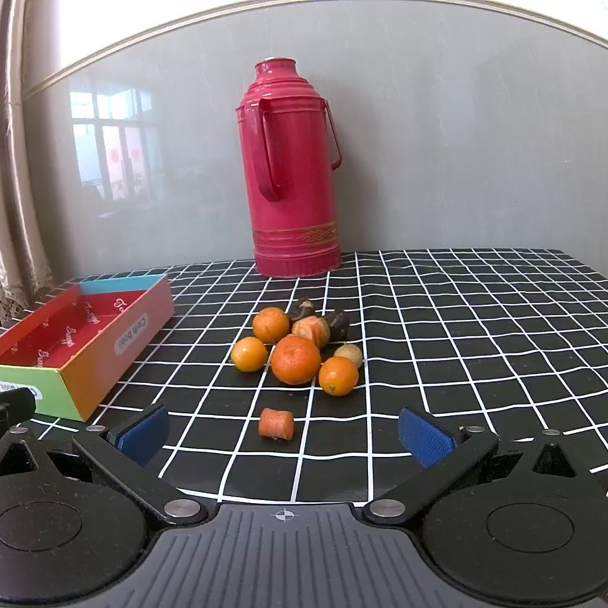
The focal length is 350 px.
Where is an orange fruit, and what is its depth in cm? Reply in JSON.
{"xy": [297, 359], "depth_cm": 27.6}
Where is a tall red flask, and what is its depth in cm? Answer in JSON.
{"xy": [284, 117], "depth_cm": 43.0}
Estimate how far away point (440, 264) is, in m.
0.529
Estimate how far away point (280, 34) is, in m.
0.485
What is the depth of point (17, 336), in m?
0.339
